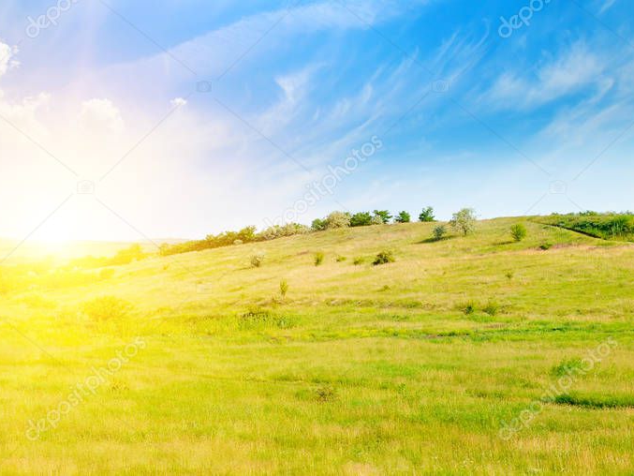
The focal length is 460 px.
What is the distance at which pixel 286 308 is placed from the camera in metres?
40.2

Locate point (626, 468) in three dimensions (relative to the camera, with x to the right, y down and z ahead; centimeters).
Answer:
(584, 440, 939)

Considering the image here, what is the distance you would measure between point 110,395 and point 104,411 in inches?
78.9

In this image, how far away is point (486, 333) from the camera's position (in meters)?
28.6

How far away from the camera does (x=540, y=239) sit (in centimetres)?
6976

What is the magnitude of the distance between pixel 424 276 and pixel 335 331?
21771mm

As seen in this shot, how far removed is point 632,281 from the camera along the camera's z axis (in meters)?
39.5

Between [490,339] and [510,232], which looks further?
[510,232]

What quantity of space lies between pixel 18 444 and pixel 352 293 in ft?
119

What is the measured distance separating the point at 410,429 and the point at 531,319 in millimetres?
22788

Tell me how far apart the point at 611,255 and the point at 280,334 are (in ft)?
130

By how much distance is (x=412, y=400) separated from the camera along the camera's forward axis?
15.4 metres

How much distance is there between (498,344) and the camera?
83.5ft

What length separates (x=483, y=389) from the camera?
1682 centimetres

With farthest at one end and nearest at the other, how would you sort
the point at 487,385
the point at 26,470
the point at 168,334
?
the point at 168,334 → the point at 487,385 → the point at 26,470

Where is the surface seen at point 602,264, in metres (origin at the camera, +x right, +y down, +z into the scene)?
(27.12, 2.58, 47.07)

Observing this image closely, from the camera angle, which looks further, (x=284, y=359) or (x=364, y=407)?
(x=284, y=359)

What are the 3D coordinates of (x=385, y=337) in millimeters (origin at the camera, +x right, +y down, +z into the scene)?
(4149, 6217, 29159)

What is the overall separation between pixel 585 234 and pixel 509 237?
1102cm

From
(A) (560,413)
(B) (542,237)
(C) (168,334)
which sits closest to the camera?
(A) (560,413)

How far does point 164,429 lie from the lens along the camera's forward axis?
11.7 meters

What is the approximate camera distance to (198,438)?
11.0 meters

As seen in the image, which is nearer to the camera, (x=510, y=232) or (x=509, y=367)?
(x=509, y=367)
